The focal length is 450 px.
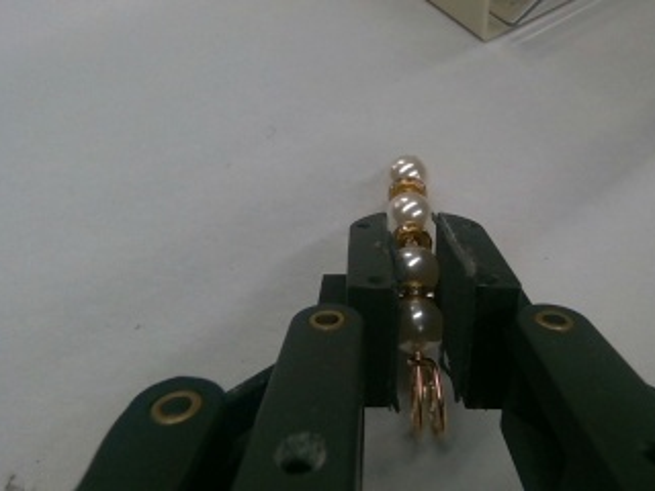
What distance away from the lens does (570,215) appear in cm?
11.9

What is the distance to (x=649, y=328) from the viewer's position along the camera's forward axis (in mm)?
100

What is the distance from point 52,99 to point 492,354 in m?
0.159

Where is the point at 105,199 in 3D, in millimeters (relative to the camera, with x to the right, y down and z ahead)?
(-62, -13, 131)

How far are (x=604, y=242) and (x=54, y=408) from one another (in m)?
0.139

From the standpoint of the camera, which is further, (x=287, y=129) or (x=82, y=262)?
(x=287, y=129)

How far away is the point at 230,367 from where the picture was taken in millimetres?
103

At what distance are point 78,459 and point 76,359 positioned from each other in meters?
0.022

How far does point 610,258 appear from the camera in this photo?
0.111 metres

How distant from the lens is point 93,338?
0.109 meters

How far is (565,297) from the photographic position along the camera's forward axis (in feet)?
0.348

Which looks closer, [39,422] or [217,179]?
[39,422]

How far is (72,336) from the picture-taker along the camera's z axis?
10.9 centimetres

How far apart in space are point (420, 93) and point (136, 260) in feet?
0.337

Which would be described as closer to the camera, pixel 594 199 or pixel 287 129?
pixel 594 199

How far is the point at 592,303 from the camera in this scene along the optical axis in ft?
0.344

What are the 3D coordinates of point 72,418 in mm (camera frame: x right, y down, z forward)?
(-54, 37, 99)

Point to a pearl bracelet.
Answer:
[410,254]
